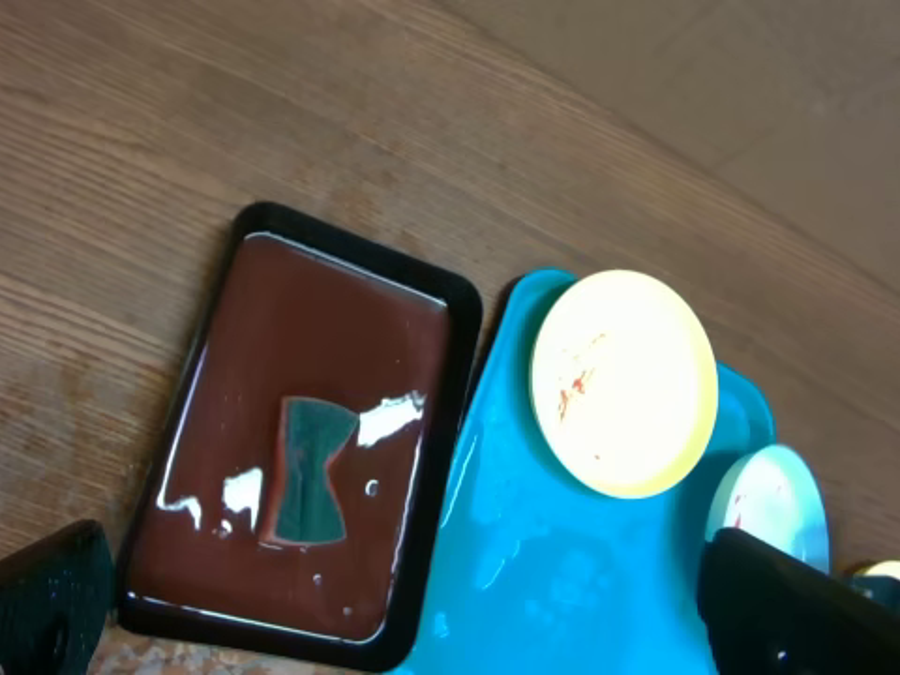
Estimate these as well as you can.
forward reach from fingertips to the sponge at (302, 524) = 23.9 centimeters.
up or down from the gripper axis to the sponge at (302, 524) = Down.
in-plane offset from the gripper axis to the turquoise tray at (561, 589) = 11.9 centimeters to the right and 31.0 centimeters down.
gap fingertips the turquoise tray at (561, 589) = 42.7 centimeters.
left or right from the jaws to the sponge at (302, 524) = Left.
